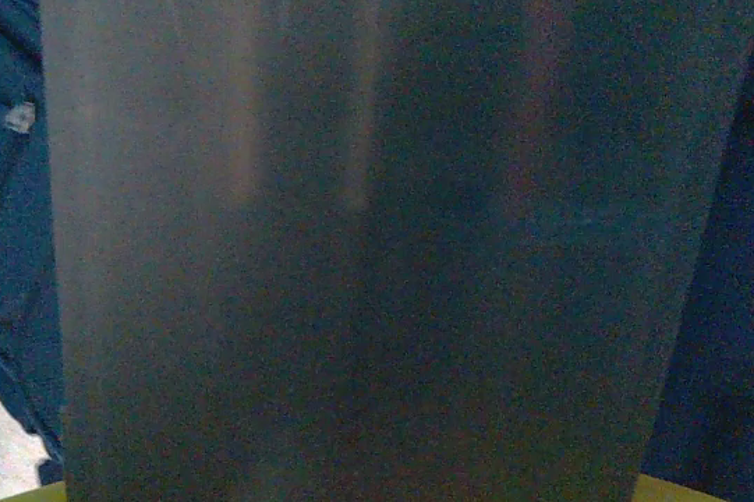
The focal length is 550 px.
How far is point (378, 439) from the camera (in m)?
0.06
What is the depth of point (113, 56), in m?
0.05
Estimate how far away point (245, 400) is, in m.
0.06
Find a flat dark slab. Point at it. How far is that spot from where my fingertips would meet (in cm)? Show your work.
Where the fingertips would meet: at (340, 492), depth ~ 9.3 cm
Flat dark slab: at (358, 285), depth ~ 5.9 cm
Ahead = object depth - fingertip depth = 5.9 - 9.3 = -3.4 cm
Right of the fingertips ~ 0.1 cm
Down from the fingertips ~ -3.5 cm
Total distance = sqrt(ahead**2 + right**2 + down**2) = sqrt((-3.4)**2 + 0.1**2 + (-3.5)**2) = 4.9 cm
